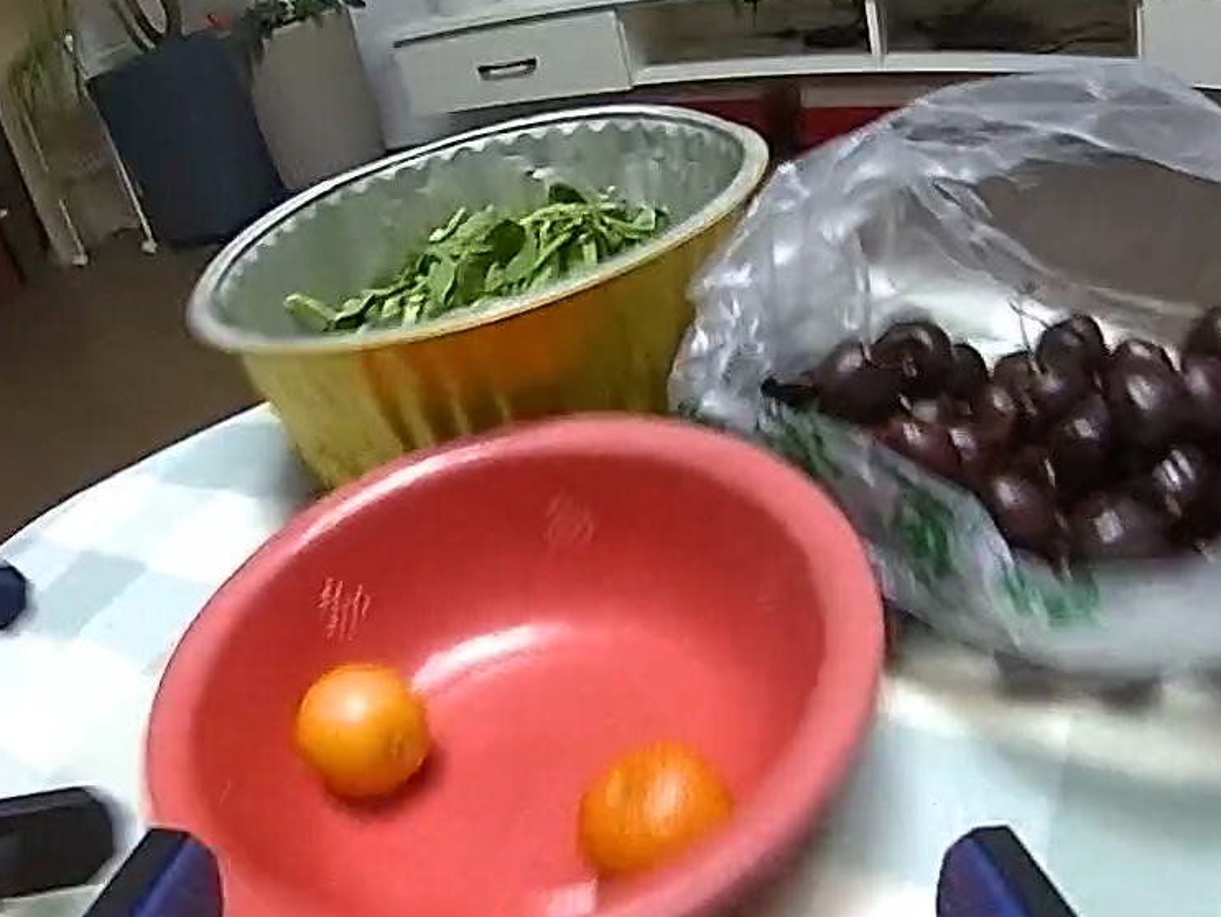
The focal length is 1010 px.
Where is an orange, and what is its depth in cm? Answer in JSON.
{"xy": [659, 800], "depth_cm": 23.3}
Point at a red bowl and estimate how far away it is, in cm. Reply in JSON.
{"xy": [576, 591], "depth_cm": 33.1}
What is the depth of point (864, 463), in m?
0.267
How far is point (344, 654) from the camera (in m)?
0.317
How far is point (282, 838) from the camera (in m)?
0.257
